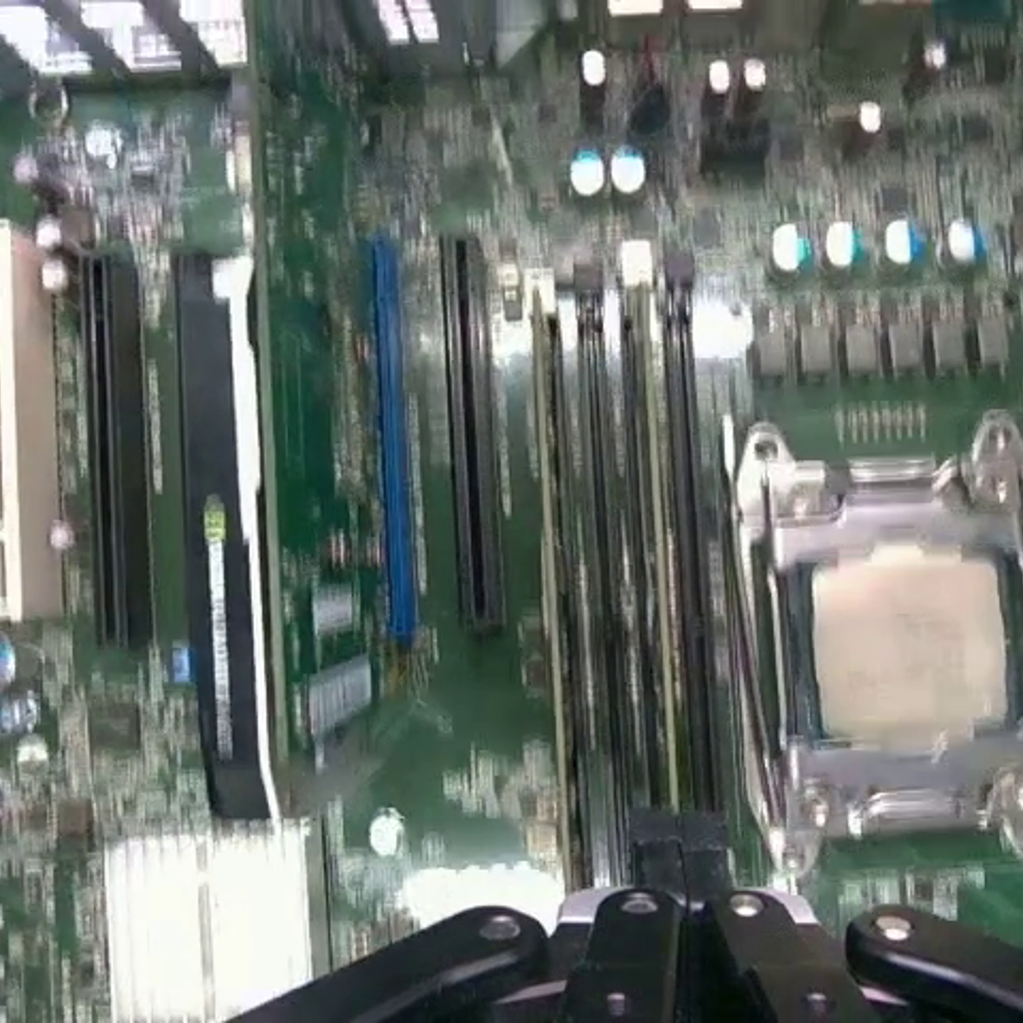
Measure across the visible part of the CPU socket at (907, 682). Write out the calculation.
Real size ≈ 8.5 cm
Edges: (894, 459), (917, 829)
Size in the image = √((917 - 894)² + (829 - 459)²) = 371 px
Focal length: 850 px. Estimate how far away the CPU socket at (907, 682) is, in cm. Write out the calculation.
Distance = focal length · real size / size in the image = 850 · 8.5 / 371 = 19.5 cm
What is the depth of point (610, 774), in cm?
19.2
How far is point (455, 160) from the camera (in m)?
0.200
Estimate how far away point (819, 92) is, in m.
0.201
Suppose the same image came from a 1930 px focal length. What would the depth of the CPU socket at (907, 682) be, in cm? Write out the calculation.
Distance = focal length · real size / size in the image = 1930 · 8.5 / 371 = 44.2 cm
